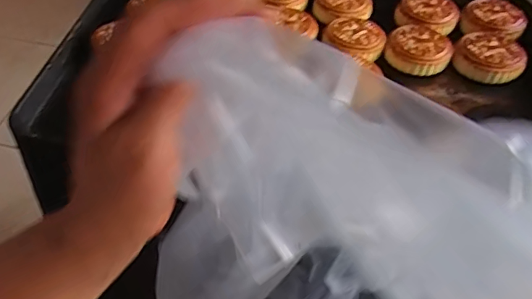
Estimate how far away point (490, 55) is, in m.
0.59
